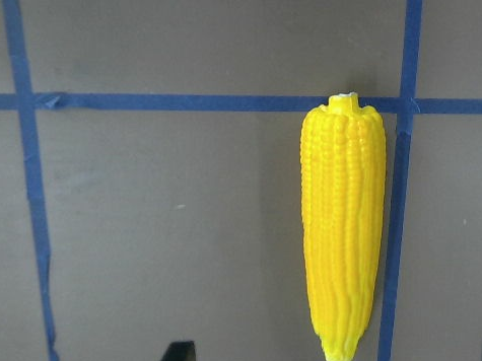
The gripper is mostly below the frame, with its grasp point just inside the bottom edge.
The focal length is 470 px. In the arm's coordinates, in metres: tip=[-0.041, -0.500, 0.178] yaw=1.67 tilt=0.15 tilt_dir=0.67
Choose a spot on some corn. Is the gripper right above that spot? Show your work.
Corn: pixel (342, 240)
Going straight down, the gripper lands at: (305, 228)
Offset right in the image ≈ 0.020 m
Offset up in the image ≈ -0.004 m
Image right, in the arm's axes = (cos(yaw), sin(yaw)) = (cos(1.67), sin(1.67)) = (-0.099, 0.995)
Image up, in the arm's axes = (-sin(yaw), cos(yaw)) = (-0.995, -0.099)
Move = offset right × image right + offset up × image up = 0.020 × (-0.099, 0.995) + (-0.004) × (-0.995, -0.099) = (0.002, 0.020) m
Goal = tip + move = (-0.041, -0.500) + (0.002, 0.020) = (-0.039, -0.480) m
Length of the move = √(0.002² + 0.020²) = 0.02010 m
Lined up (within 0.02 m)? 0.02010 ≥ 0.02, so no
